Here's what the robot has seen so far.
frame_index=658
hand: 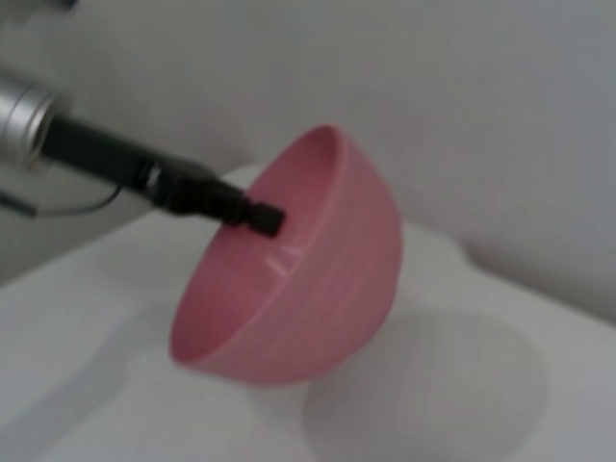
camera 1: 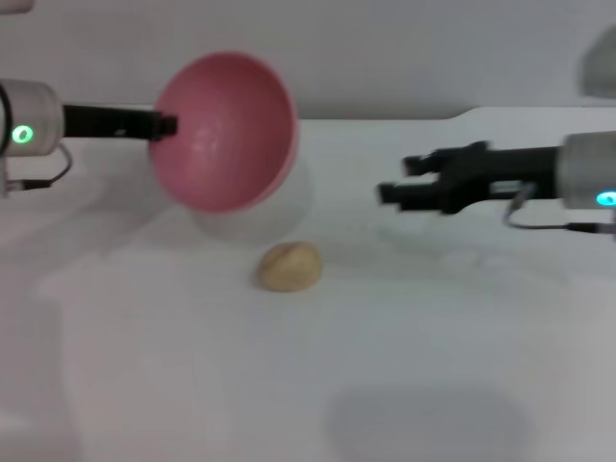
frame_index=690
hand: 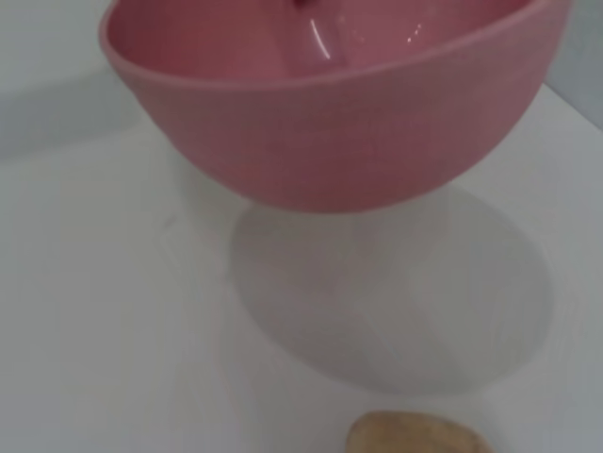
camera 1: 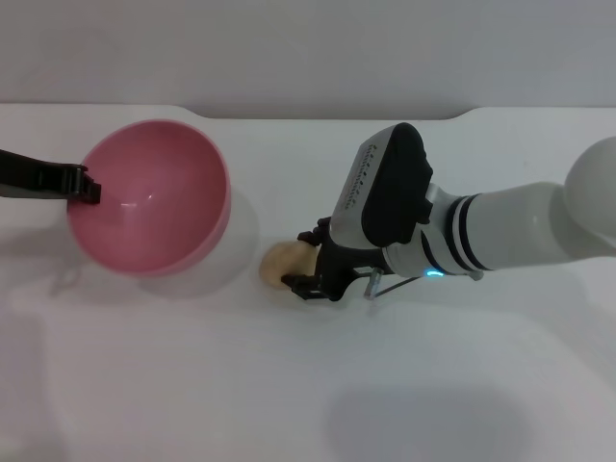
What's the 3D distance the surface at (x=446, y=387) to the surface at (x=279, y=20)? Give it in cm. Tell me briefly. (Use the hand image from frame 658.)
Somewhere around 37.5 centimeters.
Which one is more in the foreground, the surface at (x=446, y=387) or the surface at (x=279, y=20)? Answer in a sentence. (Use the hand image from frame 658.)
The surface at (x=446, y=387) is closer.
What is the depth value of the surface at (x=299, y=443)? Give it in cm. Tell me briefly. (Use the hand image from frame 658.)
Maybe 37.2 centimeters.
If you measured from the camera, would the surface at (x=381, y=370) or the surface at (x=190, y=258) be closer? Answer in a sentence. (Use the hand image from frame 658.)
The surface at (x=381, y=370) sits closer.
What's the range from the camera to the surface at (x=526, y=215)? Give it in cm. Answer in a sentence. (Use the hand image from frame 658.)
I'd estimate 44.4 centimeters.
